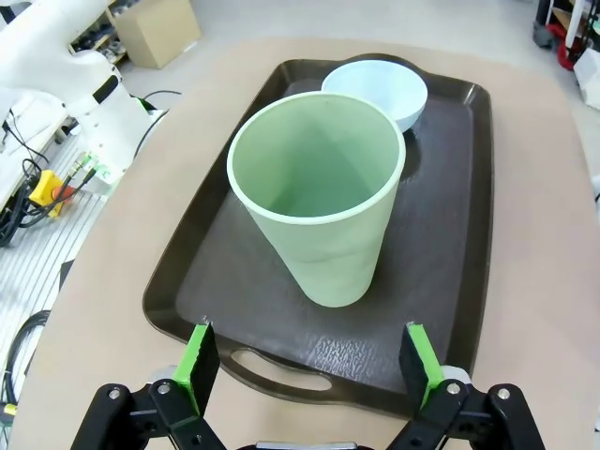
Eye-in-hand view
Question: Could you estimate how far the surface at (73, 92) is from the camera (cm)? Format: JSON
Answer: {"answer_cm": 44.0}

Question: How far back from the lens is the surface at (562, 68) (cm)? Format: JSON
Answer: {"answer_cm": 165.0}

Question: Which is closer to the camera if you compare the surface at (159, 406) and the surface at (67, 222)? Format: JSON
Answer: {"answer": "surface at (159, 406)"}

Question: Find the depth of the surface at (145, 72). Report lengths in cm. Format: JSON
Answer: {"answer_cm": 223.3}

Question: Tell me how far into the scene the surface at (578, 272) sits, measured from the camera. Report lengths in cm. Format: JSON
Answer: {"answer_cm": 26.0}

Question: How long would a straight line from the surface at (578, 272) to the surface at (73, 92) be (cm)? Format: JSON
Answer: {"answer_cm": 73.3}

Question: Looking at this photo, what's the depth of the surface at (576, 238) (cm)? Format: JSON
Answer: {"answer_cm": 27.7}

Question: Calculate the distance from the surface at (159, 406) to the surface at (576, 238). Report lengths in cm. Format: JSON
Answer: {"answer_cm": 38.6}

